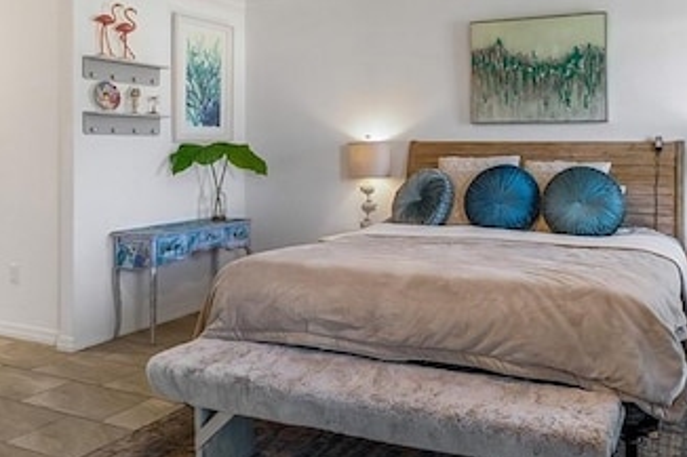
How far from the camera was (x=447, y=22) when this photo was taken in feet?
14.6

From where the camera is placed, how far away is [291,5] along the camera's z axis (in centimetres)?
522

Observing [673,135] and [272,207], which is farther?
[272,207]

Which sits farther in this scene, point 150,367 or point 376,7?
point 376,7

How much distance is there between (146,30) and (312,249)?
2.62m

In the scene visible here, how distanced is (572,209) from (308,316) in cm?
179

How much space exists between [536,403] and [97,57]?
12.4 ft

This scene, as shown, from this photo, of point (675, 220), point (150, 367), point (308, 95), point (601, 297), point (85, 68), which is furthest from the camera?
point (308, 95)

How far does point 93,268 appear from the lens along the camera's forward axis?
182 inches

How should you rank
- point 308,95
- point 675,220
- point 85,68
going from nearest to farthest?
point 675,220 < point 85,68 < point 308,95

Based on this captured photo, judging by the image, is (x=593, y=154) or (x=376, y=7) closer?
(x=593, y=154)

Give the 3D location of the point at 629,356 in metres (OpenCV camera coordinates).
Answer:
(0.99, 0.45, 2.01)

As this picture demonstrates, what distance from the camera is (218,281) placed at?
9.91ft

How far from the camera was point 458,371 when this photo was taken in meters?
2.34

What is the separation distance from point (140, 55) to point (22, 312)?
1984 millimetres

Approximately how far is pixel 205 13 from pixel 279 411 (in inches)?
149

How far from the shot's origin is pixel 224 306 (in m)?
2.93

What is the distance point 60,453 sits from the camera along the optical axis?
122 inches

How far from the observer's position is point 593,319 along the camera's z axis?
2.09 metres

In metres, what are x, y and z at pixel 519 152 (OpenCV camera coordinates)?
(1.29, -0.55, 4.20)

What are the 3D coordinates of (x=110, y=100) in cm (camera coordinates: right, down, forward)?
(-157, -93, 451)

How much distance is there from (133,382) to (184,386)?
142 centimetres

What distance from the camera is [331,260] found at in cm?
284
